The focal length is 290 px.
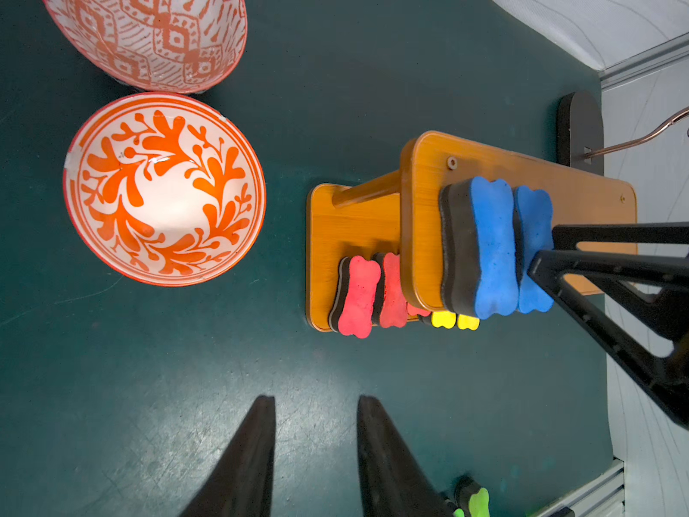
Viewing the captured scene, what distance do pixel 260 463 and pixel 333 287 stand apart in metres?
0.21

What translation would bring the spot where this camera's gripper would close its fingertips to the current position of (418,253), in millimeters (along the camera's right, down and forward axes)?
(49, -51, 66)

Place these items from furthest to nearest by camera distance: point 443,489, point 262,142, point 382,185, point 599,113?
point 599,113 > point 443,489 > point 262,142 > point 382,185

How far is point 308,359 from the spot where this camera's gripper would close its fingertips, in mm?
192

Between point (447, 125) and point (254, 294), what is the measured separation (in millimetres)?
317

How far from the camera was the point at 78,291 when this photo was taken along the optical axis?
0.617 feet

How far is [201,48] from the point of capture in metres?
0.22

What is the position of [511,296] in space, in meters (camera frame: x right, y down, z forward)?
(0.090, 0.019, 0.169)

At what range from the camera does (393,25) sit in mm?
341

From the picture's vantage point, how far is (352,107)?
311 millimetres

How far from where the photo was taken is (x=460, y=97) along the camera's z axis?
0.40m

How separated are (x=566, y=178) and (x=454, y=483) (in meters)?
0.36

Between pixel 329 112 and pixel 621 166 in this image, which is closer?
pixel 329 112

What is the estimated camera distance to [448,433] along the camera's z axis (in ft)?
1.25

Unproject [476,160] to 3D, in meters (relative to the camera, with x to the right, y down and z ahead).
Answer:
(0.080, -0.057, 0.187)

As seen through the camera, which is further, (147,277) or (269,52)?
(269,52)

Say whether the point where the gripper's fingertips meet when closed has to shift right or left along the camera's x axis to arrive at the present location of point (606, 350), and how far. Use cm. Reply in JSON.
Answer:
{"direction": "right", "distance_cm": 12.2}

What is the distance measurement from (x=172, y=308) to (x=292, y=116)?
19.6cm

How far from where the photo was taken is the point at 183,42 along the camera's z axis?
214 mm

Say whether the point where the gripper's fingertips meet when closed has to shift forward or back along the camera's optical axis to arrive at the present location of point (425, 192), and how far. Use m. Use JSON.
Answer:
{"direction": "forward", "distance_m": 0.069}

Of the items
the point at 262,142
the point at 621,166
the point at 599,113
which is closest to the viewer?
the point at 262,142

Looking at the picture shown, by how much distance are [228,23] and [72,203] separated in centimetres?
16.2

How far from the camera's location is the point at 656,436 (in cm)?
58.9

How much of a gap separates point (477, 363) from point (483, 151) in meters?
0.31

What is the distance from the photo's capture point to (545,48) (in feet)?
1.70

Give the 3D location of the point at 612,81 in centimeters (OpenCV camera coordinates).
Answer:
(53.3, -33.4, 62.6)

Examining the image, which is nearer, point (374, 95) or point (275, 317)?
point (275, 317)
